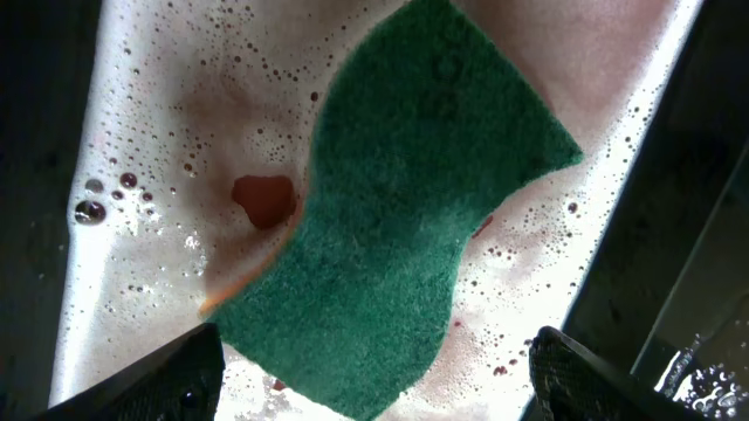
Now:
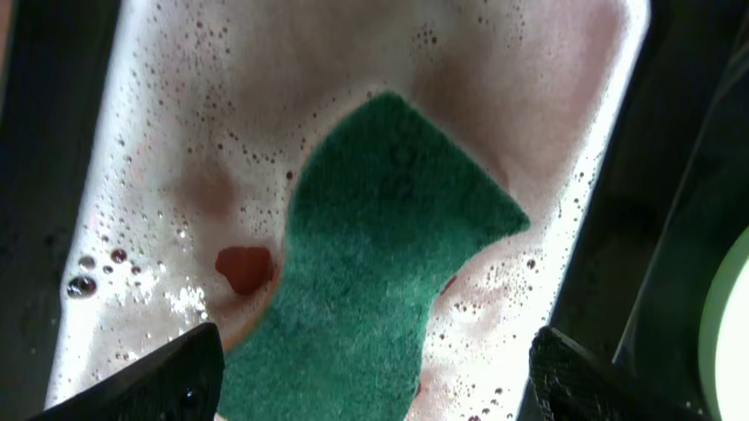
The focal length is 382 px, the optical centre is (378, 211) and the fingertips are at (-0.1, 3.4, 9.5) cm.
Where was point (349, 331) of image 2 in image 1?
[379, 266]
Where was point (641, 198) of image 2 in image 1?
[709, 131]
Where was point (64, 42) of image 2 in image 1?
out of view
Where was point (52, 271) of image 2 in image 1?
[57, 194]
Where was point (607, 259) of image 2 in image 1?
[662, 202]
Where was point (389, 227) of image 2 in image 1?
[427, 151]
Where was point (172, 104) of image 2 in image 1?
[183, 7]
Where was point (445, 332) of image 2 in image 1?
[477, 279]
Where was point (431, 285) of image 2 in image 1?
[467, 223]
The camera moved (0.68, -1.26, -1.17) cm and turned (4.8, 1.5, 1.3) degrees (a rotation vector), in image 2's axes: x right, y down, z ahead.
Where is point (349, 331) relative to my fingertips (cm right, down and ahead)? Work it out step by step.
In image 1: (379, 266)
Lens distortion: small
Corrected for the turn = (379, 266) rotated by (-4.8, -1.5, -1.3) degrees = (371, 299)
Parallax in y = 299 - 331 = -32 px
Pixels from centre = 299 - 211 = 88 px
Depth = (focal length × move down - pixels from centre × move ahead) / parallax = (382 × (-1.26) - 88 × (-1.17)) / (-32) = (-481.32 - (-102.96)) / (-32) = -378.36 / (-32) = 11.8 cm
Right of the camera = (x - centre x) × depth / focal length = (349 - 378) × 11.8 / 382 = -0.9 cm
Down from the camera = (y - centre y) × depth / focal length = (331 - 211) × 11.8 / 382 = 3.7 cm
Offset = (right, down, depth) - fingertips = (-0.9, 3.7, 11.8) - (-0.1, 3.4, 9.5) = (-0.8, 0.3, 2.3) cm
Is that point where the fingertips would close? no
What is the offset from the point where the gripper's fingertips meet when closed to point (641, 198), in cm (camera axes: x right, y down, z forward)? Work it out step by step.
In image 1: (709, 131)
Lens distortion: small
Corrected for the turn = (709, 131) rotated by (-4.8, -1.5, -1.3) degrees = (686, 158)
Parallax in x = 686 - 641 = 45 px
Pixels from centre = 686 - 378 = 308 px
Depth = (focal length × move right - pixels from centre × move ahead) / parallax = (382 × 0.68 - 308 × (-1.17)) / 45 = (259.76 - (-360.36)) / 45 = 620.12 / 45 = 13.8 cm
Right of the camera ≈ 9.7 cm
Down from the camera ≈ -0.5 cm
Offset = (right, down, depth) - fingertips = (9.7, -0.5, 13.8) - (-0.1, 3.4, 9.5) = (9.8, -3.9, 4.3) cm
Is that point where the fingertips would close? no
